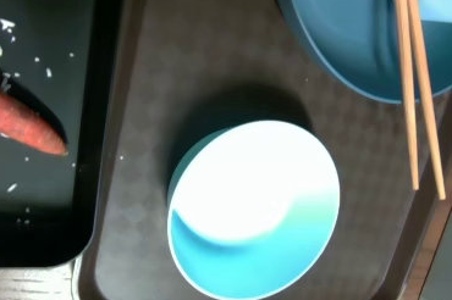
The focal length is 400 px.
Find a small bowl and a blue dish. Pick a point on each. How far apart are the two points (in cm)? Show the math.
Small bowl: at (253, 188), depth: about 29.2 cm
Blue dish: at (340, 17), depth: about 28.1 cm
Gap in the image plane: about 13.6 cm
Depth gap = 29.2 - 28.1 = 1.1 cm
Distance = sqrt(gap in the image plane^2 + depth gap^2) = sqrt(13.6^2 + 1.1^2) = 13.6 cm
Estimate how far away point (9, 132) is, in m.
0.207
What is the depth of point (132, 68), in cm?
23.9
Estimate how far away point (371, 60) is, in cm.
29.7
